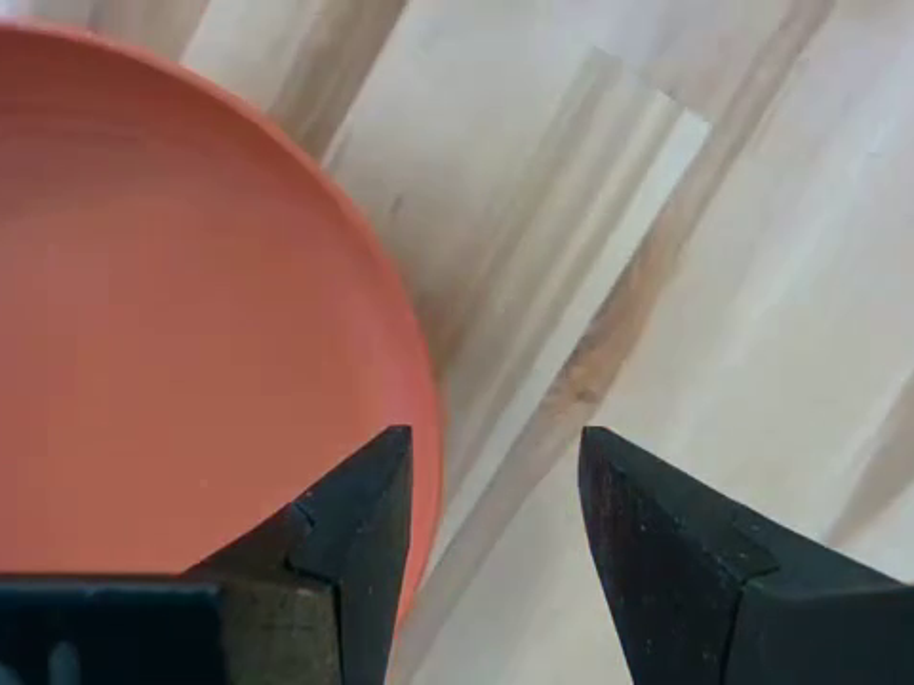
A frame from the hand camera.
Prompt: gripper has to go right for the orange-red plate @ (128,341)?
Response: no

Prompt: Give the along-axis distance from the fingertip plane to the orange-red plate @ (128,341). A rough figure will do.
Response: around 0.06m

